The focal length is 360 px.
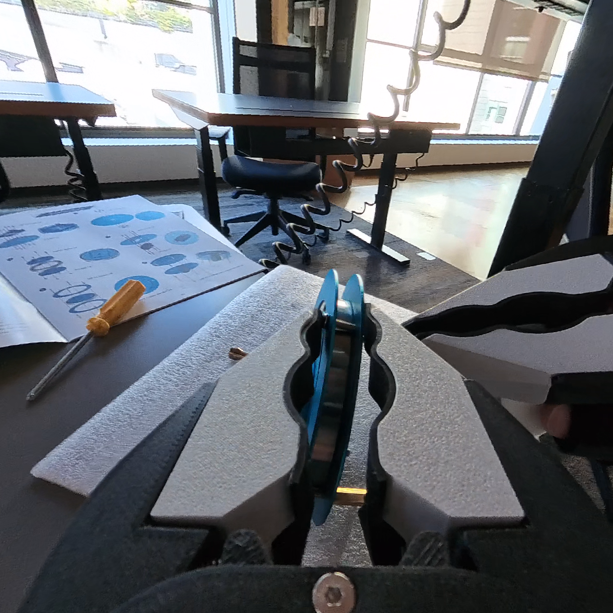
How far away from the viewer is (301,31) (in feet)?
9.572

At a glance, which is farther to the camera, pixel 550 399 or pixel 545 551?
pixel 550 399

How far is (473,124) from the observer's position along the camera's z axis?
496.7 centimetres

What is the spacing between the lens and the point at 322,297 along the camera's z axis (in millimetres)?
162

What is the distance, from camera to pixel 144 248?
0.462 m

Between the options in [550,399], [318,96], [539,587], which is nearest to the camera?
[539,587]

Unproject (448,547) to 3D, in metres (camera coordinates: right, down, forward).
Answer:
(0.025, 0.042, 0.057)

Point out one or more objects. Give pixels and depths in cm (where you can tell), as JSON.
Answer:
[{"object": "white foam mat", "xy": [175, 398]}, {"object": "yellow screwdriver", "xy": [100, 322], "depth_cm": 31.6}, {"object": "open booklet", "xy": [53, 257], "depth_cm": 42.5}]

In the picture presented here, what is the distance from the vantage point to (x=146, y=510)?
2.56 inches

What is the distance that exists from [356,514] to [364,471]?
0.089 ft

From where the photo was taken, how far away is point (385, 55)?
3.950 m

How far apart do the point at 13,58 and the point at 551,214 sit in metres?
3.427

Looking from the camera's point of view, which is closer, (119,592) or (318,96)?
(119,592)

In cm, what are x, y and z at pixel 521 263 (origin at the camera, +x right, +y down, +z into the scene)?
(9.6, -1.8, 15.3)

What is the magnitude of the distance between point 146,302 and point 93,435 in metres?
0.161

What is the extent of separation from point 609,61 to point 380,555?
55.7cm

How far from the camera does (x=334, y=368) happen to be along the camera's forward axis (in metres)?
0.128

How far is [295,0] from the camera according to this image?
2827 mm
